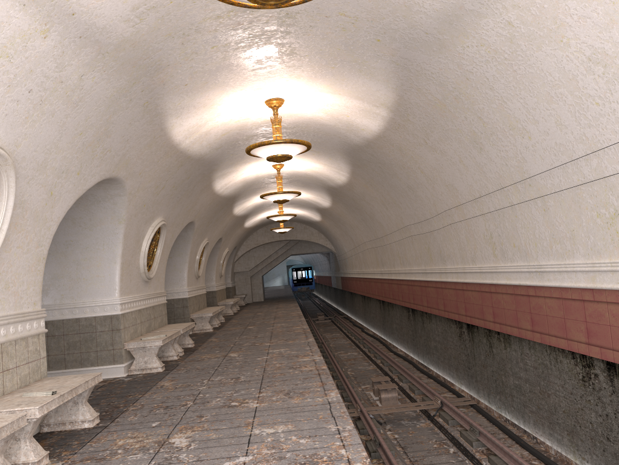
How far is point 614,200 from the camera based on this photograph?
4608 mm

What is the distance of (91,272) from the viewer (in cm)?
850

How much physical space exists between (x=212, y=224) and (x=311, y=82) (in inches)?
359

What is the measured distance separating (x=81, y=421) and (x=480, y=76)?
17.5 feet

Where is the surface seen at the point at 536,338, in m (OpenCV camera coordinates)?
(2.73, 1.27, 6.44)

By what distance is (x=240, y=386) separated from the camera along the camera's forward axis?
6.82m

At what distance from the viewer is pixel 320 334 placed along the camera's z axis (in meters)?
19.7

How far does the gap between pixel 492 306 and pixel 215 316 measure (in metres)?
9.87

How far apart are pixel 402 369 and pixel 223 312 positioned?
1063 cm

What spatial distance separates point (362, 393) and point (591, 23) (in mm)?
8388

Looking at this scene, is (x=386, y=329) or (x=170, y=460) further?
(x=386, y=329)

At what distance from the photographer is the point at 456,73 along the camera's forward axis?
567 centimetres

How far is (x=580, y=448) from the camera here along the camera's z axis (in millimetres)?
5849

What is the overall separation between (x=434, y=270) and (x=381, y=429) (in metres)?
3.64

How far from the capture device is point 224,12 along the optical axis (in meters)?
5.24

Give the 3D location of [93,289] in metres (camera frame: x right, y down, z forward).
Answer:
(-3.42, 0.90, 8.50)

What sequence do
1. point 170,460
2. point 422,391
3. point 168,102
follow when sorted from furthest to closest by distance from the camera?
point 422,391
point 168,102
point 170,460

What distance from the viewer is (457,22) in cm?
487

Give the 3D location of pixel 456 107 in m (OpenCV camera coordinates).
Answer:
(1.72, -1.47, 6.30)

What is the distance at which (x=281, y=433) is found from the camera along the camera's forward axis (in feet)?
15.2

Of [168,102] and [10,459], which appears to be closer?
[10,459]

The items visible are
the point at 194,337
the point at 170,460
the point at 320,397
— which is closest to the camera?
the point at 170,460

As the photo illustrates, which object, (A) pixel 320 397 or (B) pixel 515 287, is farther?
(B) pixel 515 287
